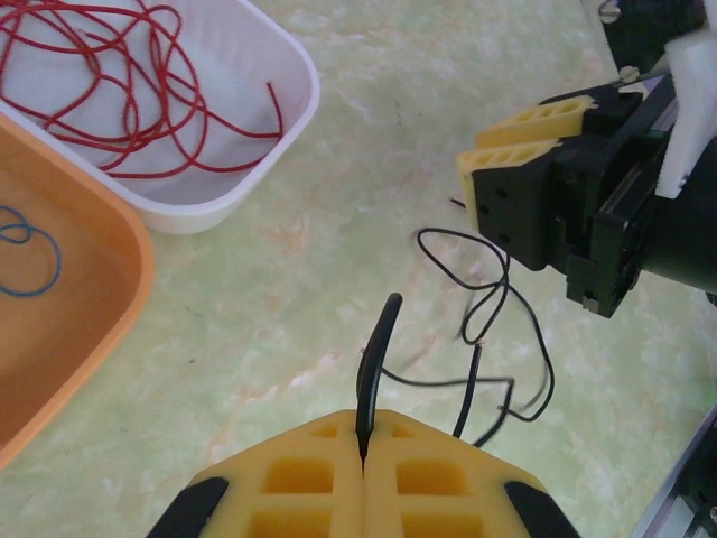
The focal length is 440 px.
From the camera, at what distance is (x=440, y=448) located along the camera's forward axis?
0.073m

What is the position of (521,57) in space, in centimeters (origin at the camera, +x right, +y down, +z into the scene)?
(18.2, -23.6, 48.9)

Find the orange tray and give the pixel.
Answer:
[112, 291]

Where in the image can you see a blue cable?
(25,238)

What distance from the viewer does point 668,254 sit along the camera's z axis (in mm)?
162

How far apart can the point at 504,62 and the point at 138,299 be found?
17.43 inches

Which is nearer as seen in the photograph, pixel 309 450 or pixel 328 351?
pixel 309 450

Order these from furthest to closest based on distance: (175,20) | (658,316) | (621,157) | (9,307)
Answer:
1. (658,316)
2. (175,20)
3. (9,307)
4. (621,157)

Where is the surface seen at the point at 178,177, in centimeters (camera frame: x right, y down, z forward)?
(-12.7, -6.4, 30.8)

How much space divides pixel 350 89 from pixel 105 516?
35.8 cm

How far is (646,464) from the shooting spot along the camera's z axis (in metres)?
0.378

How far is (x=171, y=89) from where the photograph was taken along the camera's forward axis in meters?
0.324

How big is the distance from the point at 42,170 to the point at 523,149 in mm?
250

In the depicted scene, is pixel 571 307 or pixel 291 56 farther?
pixel 571 307

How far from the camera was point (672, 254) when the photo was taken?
0.161 metres

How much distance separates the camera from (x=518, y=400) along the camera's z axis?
1.159 ft

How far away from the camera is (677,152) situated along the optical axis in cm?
14.3

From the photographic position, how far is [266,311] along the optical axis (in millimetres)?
306

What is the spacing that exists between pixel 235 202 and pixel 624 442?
1.231 feet

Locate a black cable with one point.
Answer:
(504,303)
